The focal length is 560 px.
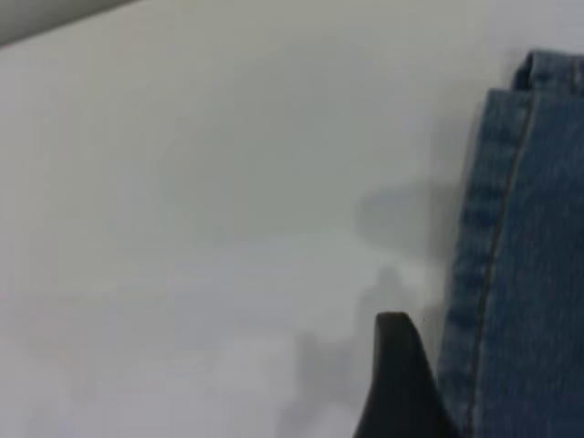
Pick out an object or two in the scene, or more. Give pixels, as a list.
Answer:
- leg hem [492, 246]

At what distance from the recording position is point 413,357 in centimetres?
10.4
